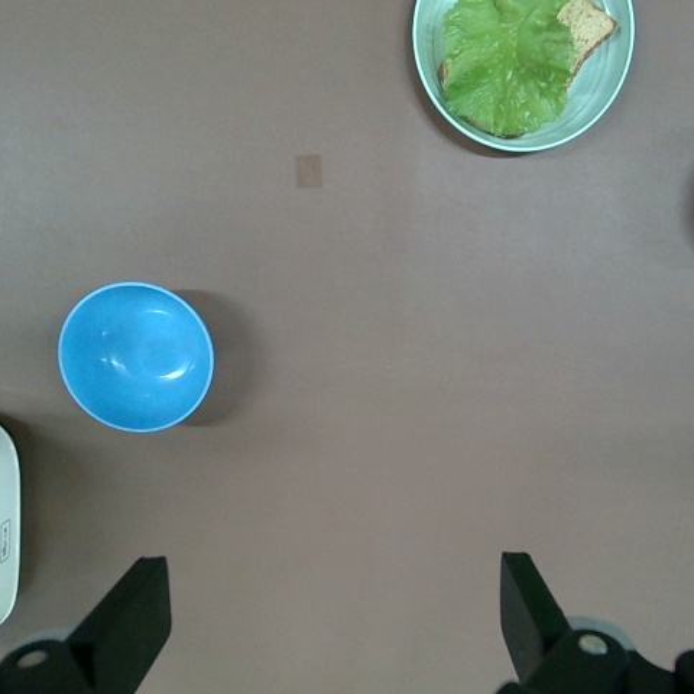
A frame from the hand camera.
I'd like to know the distance between the green bowl at (x=597, y=83) and the blue bowl at (x=135, y=350).
Answer: The distance is about 498 mm.
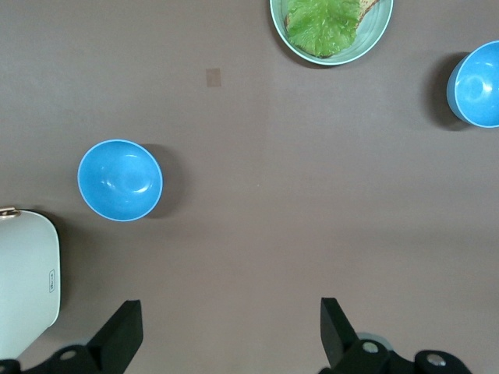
I'd like to know the distance between the blue bowl at (x=120, y=178) and the green bowl at (x=373, y=25).
Answer: The distance is about 500 mm.
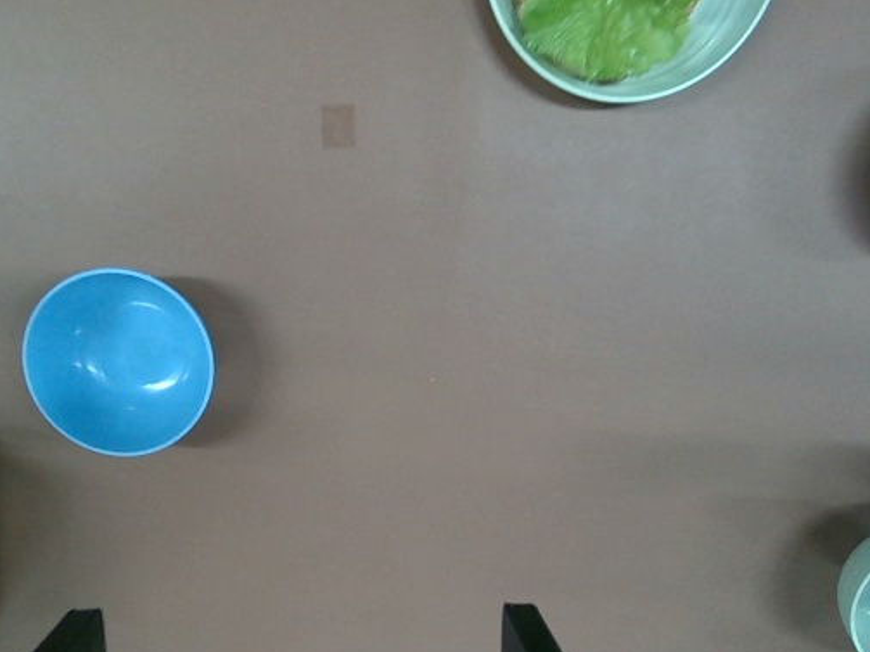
I'd like to know the distance between the blue bowl at (x=115, y=348) and the green bowl at (x=734, y=2).
Answer: The distance is about 501 mm.
